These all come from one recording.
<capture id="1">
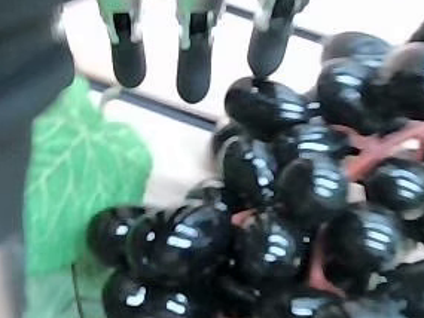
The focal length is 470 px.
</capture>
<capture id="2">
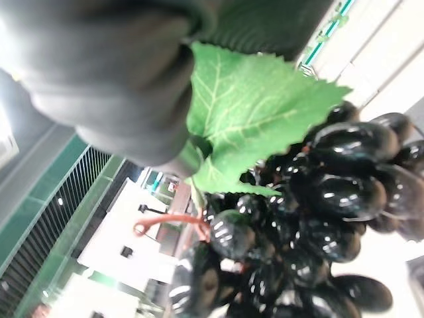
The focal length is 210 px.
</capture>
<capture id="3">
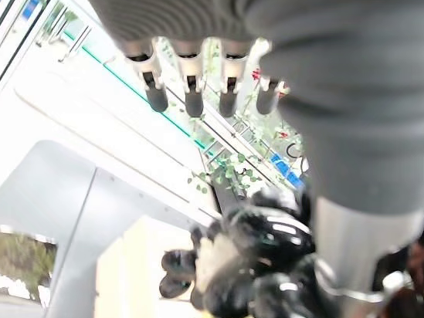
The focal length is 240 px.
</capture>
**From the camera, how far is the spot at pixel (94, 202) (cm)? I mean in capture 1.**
16.6 centimetres

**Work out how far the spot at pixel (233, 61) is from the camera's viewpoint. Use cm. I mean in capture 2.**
8.4 centimetres

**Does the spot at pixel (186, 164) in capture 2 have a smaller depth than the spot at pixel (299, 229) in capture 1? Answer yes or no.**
yes

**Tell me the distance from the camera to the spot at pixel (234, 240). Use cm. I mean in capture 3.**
11.9 centimetres

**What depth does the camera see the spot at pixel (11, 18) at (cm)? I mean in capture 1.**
5.0 centimetres

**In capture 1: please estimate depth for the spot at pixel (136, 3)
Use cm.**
13.7 centimetres

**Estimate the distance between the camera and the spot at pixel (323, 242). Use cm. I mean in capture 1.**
12.3 centimetres

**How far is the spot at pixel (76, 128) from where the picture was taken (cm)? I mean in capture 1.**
17.5 centimetres

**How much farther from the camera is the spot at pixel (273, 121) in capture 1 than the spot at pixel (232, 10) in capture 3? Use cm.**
9.9 centimetres

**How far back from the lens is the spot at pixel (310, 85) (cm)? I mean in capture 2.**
8.2 centimetres

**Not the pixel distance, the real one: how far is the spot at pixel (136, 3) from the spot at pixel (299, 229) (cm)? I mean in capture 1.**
7.8 centimetres

